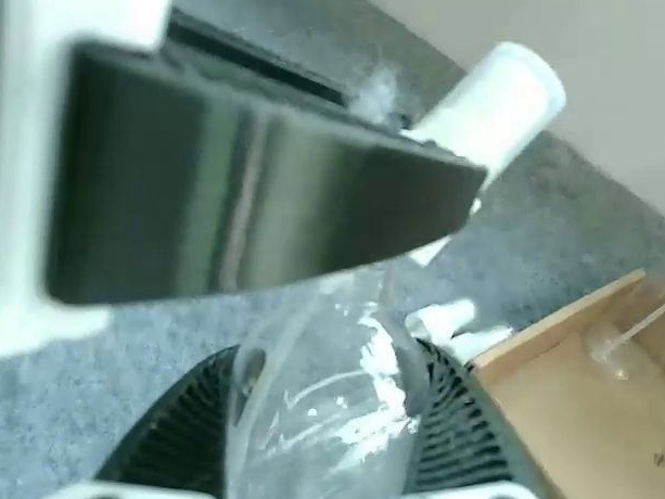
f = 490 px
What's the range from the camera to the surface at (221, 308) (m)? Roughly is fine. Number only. 0.27
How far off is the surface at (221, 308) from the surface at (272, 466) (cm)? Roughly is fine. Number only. 18
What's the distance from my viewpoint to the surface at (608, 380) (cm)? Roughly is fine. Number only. 28
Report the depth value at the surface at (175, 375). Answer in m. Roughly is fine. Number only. 0.24
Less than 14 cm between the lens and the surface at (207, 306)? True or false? False.
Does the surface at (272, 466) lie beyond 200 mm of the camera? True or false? False.
